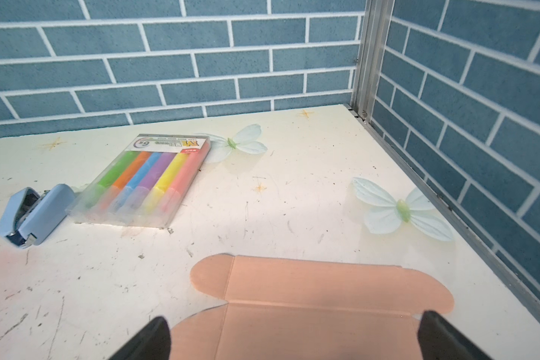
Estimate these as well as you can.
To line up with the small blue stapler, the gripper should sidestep left.
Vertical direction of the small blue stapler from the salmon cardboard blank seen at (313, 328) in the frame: up
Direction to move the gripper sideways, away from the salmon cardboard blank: left.
